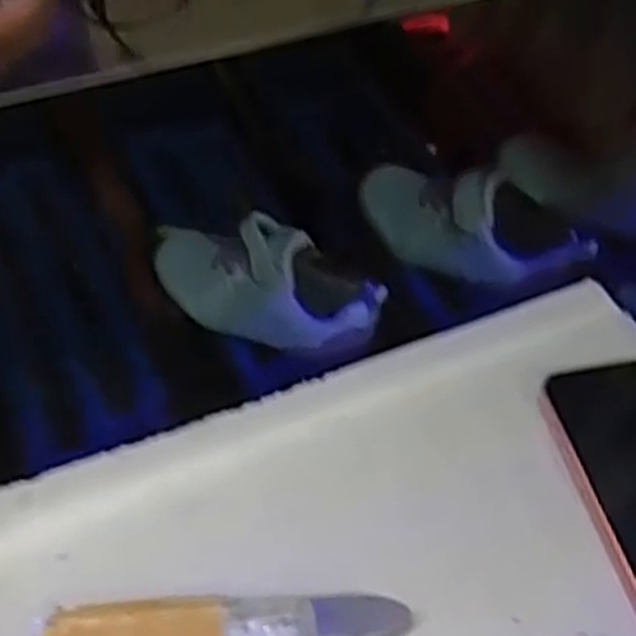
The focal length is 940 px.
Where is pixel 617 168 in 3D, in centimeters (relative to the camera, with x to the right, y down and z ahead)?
(22.4, -11.2, 70.9)

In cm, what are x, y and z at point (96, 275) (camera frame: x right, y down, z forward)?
(-16.0, -3.0, 66.8)

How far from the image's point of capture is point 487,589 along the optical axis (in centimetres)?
45.7

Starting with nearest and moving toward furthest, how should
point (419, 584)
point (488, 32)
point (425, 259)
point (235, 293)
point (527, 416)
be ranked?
point (419, 584), point (527, 416), point (235, 293), point (425, 259), point (488, 32)

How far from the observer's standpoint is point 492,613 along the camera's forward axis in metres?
0.450

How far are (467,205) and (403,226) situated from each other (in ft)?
0.173

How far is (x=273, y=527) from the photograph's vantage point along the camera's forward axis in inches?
18.24

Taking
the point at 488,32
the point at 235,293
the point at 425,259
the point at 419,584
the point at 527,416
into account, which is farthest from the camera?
the point at 488,32

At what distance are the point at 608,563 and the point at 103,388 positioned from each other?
312 mm

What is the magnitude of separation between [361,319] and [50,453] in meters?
0.203

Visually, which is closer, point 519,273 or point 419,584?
point 419,584

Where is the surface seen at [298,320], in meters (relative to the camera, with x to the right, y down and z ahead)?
(-0.012, 0.002, 0.580)

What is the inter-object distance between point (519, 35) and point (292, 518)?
1.629 ft

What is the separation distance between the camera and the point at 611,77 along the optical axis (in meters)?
0.699

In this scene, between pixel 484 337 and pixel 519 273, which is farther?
pixel 519 273

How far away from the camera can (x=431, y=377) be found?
0.533 m

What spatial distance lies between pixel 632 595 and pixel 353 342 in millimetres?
222

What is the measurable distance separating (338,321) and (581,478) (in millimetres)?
171

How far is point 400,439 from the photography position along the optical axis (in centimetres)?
50.0

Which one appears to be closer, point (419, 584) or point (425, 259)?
point (419, 584)

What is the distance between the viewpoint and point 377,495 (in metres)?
0.477

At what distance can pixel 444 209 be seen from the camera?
25.61 inches

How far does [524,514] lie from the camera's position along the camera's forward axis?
48.3 cm
